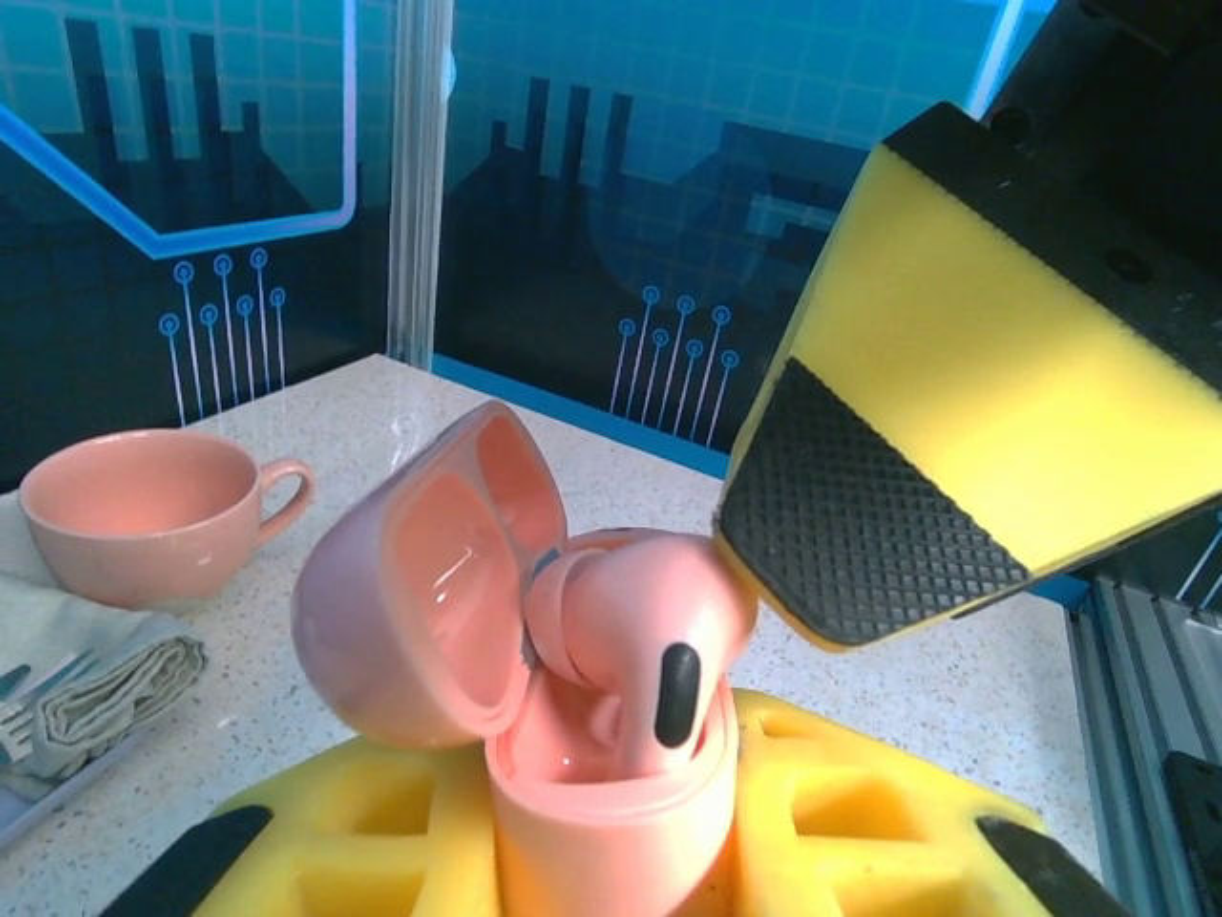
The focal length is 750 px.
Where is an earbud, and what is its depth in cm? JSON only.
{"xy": [642, 621], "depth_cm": 6.1}
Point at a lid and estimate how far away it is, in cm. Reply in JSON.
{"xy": [472, 520], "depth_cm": 7.6}
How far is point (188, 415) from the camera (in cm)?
63.2
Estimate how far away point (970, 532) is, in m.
0.068
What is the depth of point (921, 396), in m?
0.073
